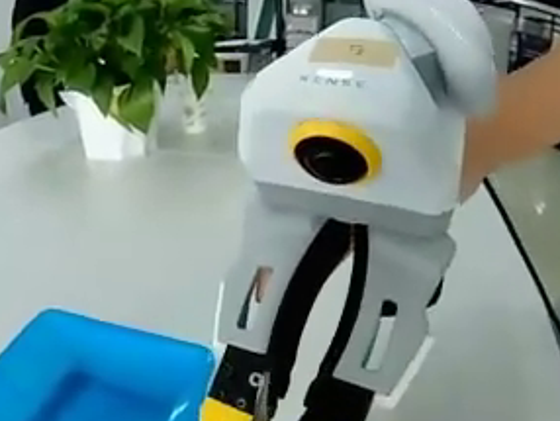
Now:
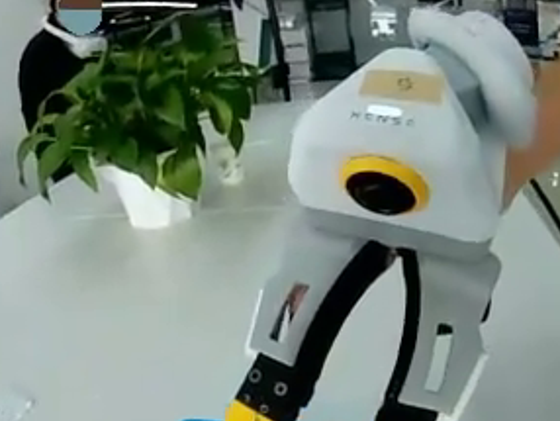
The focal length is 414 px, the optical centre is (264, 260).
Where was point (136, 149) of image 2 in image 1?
[93, 75]
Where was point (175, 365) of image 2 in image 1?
[77, 277]
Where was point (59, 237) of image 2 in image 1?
[16, 161]
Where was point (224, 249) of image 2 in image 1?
[163, 185]
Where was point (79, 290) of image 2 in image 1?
[16, 205]
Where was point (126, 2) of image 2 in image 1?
out of view
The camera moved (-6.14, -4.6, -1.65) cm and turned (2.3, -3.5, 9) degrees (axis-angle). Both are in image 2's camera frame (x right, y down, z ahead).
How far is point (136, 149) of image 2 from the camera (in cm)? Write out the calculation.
Same point in image 1: (93, 75)
Lens distortion: too large to triangulate
Depth by eye ≈ 52.8 cm
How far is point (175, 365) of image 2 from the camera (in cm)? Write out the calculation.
Same point in image 1: (77, 277)
Lens distortion: too large to triangulate
Depth by eye ≈ 38.6 cm
